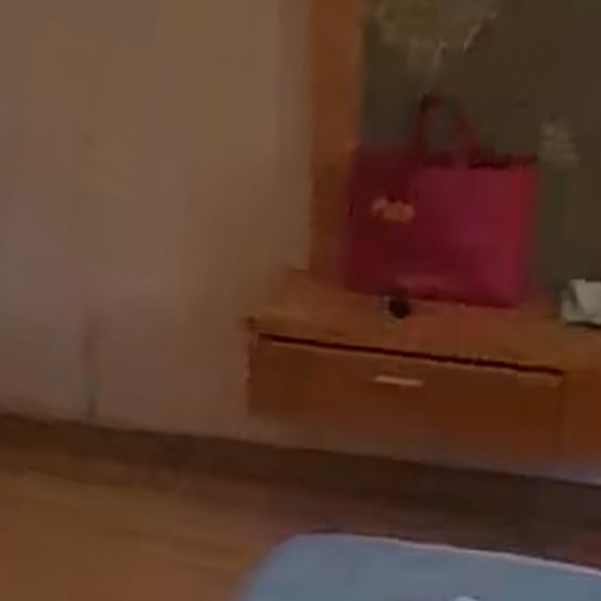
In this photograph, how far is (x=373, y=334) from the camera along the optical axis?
2.320m

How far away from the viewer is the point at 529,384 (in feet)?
7.585

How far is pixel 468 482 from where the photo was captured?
2.666 meters

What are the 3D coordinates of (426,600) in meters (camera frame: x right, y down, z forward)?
(0.142, 0.337, 1.405)

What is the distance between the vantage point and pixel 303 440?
9.306 ft

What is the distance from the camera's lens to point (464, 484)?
8.779 ft

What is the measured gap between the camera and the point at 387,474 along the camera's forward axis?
283.0 centimetres

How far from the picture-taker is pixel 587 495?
105.76 inches

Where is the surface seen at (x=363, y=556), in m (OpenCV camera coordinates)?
(0.072, 0.292, 1.425)

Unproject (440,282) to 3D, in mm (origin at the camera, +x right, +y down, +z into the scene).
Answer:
(257, -31, 2344)

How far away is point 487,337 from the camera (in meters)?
2.464

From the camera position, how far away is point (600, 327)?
2.381 metres
